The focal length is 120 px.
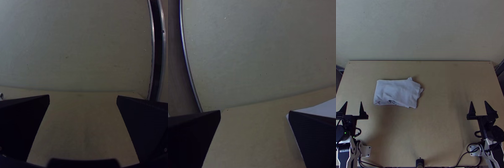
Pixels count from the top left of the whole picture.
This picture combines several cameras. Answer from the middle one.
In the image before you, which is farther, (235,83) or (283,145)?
(235,83)

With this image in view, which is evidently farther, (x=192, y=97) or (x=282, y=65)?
(x=192, y=97)

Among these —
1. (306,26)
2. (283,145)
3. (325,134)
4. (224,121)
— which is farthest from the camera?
(306,26)

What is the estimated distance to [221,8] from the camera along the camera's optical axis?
0.499m

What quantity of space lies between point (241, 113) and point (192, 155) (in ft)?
1.316

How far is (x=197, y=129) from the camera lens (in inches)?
2.56

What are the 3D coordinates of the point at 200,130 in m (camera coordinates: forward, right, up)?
(0.068, -0.035, -0.031)

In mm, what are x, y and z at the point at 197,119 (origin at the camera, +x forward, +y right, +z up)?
(66, -35, -22)

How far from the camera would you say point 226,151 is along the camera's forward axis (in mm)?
252

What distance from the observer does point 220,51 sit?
558mm

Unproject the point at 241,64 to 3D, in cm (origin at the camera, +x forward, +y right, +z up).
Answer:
(56.4, -4.9, 9.7)

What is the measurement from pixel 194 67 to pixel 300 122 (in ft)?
2.085

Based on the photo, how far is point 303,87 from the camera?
559 millimetres

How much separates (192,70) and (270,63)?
42.7 cm

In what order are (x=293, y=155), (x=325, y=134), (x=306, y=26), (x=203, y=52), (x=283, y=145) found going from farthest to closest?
(x=203, y=52)
(x=306, y=26)
(x=283, y=145)
(x=293, y=155)
(x=325, y=134)

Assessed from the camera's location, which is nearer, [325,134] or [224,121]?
[325,134]

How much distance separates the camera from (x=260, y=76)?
57.1cm

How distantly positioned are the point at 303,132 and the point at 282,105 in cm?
36.8

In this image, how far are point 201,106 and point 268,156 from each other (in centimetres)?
54.7

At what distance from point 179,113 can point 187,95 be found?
0.126m

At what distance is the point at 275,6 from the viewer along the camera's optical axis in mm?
481

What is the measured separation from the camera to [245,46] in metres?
0.543

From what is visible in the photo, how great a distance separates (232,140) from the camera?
29.3 cm
